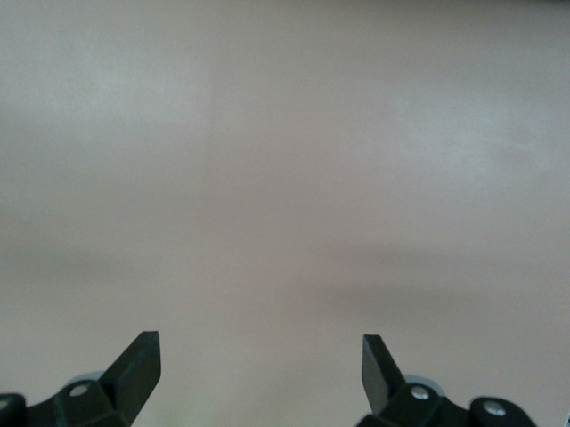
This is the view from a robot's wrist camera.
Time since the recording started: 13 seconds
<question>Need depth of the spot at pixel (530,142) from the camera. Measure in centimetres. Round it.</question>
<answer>~57cm</answer>
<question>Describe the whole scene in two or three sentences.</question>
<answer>A plain, pale greyish-beige surface fills most of the view, with soft patches of light and faint shadows on it. Two black gripper fingers with silver-coloured screws come in from the bottom left and bottom right, with a gap between them.</answer>
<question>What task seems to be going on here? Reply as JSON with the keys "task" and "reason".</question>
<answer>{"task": "unclear", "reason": "only a plain pale surface can be seen past the gripper, with no object being handled"}</answer>
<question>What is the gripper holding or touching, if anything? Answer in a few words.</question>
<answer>Nothing that can be seen.</answer>
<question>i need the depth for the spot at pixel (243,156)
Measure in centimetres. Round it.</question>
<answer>~55cm</answer>
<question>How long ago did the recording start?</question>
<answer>The recording started 13 seconds ago.</answer>
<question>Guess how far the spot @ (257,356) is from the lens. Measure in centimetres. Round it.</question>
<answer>~61cm</answer>
